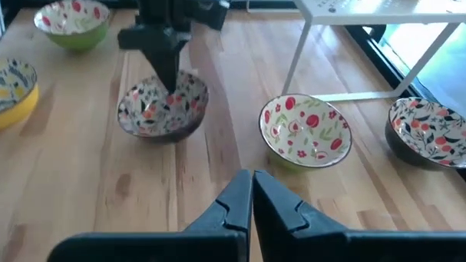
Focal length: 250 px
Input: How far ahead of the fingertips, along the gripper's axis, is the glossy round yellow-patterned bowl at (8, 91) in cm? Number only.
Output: 27.1
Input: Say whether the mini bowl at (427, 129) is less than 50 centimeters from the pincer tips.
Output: yes
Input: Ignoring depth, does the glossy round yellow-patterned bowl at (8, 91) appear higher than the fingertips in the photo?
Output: yes
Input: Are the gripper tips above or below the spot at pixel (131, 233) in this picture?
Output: above
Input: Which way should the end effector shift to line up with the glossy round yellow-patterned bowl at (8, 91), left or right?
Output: left
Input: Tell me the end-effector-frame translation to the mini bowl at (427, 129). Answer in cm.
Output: 29.5 to the right, 6.8 down and 26.6 forward
